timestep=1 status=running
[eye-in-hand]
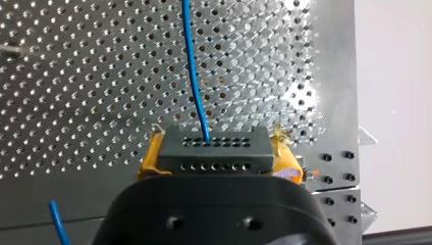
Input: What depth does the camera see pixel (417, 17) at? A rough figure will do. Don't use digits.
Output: forty centimetres
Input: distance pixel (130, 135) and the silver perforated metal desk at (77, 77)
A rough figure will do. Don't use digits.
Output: nine centimetres
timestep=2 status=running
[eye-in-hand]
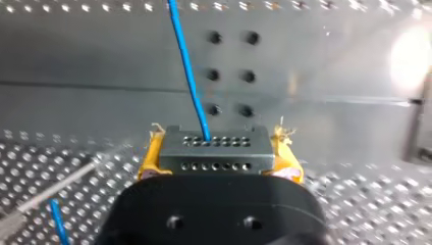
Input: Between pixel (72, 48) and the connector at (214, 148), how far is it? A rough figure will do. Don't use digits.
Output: twenty-three centimetres
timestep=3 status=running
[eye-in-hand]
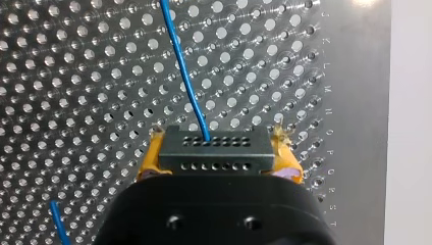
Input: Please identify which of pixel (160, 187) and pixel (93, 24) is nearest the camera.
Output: pixel (160, 187)
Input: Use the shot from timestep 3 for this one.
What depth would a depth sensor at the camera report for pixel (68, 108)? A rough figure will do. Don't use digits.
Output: thirty centimetres
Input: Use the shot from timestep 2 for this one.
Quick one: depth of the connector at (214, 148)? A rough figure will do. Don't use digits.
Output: eleven centimetres
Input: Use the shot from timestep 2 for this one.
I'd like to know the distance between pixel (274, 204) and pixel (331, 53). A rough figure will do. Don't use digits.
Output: nineteen centimetres
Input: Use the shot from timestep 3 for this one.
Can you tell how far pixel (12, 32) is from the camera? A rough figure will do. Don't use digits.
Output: twenty-eight centimetres
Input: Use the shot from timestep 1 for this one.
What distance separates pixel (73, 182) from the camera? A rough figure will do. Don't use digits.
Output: forty centimetres
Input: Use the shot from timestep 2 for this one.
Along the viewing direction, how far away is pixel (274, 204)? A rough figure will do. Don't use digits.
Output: eight centimetres
